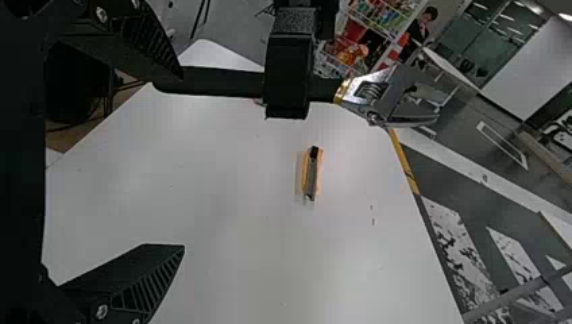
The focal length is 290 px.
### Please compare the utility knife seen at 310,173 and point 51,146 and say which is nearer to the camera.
The utility knife seen at 310,173

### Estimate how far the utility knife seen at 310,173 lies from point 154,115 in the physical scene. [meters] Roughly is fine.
Around 0.27 metres

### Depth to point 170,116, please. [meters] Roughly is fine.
Around 0.48 metres

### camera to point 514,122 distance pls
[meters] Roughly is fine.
Around 6.51 metres

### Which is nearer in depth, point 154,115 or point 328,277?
Point 328,277

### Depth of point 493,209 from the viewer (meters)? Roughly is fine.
Around 2.82 metres

